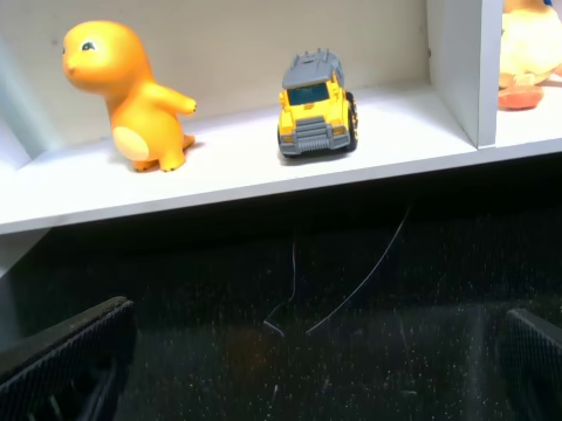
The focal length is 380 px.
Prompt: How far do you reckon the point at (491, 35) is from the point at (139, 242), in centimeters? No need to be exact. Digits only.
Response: 40

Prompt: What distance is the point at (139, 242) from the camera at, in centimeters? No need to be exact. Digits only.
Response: 46

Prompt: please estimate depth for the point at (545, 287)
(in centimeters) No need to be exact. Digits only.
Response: 26

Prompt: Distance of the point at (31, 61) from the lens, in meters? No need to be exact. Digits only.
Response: 0.48

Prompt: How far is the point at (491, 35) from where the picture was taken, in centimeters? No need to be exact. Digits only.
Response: 23

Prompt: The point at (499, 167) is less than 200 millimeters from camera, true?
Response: No

